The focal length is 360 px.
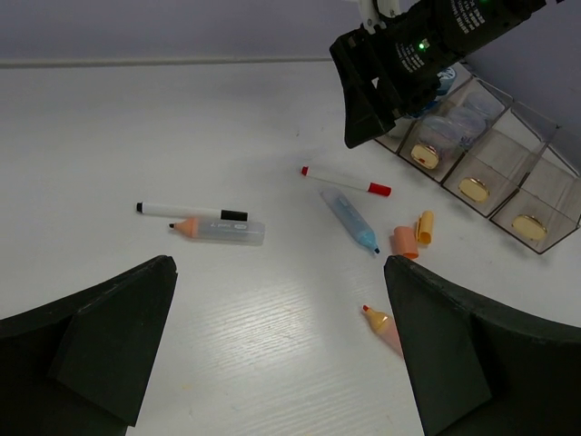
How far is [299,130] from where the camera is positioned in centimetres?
52.5

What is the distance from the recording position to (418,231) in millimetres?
434

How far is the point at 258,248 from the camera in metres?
0.391

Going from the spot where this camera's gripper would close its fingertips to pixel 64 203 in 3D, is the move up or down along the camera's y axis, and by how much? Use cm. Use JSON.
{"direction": "up", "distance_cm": 3.7}

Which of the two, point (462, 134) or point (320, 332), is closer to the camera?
point (320, 332)

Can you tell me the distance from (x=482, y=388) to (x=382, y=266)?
13.34 inches

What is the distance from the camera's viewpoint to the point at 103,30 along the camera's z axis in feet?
1.755

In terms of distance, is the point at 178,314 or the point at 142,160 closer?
the point at 178,314

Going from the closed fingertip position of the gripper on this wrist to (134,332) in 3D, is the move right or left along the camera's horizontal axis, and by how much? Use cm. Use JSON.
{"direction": "left", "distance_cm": 4.5}

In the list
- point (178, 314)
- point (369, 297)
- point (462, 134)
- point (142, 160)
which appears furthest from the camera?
point (462, 134)

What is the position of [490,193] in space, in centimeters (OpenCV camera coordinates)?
(25.9, -4.0, 46.3)

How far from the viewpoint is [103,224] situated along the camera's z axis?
37.2 cm

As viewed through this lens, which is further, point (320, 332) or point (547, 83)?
point (547, 83)

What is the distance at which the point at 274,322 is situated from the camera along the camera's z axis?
344 mm

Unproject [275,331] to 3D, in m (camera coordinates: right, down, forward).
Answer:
(-0.017, 0.104, 0.339)

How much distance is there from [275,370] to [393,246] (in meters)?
0.203

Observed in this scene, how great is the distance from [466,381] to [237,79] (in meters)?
0.578

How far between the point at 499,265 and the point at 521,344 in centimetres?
43.9

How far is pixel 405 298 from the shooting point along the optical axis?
0.126 m

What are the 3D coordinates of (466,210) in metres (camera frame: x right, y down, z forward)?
(0.240, -0.018, 0.490)

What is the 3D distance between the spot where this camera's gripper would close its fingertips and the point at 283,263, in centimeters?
23.7

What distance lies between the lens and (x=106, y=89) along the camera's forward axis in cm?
50.2

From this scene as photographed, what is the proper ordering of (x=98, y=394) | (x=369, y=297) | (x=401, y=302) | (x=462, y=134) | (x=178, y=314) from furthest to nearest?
(x=462, y=134)
(x=369, y=297)
(x=178, y=314)
(x=401, y=302)
(x=98, y=394)

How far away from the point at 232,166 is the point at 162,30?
289mm

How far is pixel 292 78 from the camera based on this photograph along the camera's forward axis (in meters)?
0.607

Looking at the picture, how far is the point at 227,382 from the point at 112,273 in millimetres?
153

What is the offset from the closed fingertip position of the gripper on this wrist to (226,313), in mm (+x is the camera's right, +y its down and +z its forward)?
(-58, 71, 191)
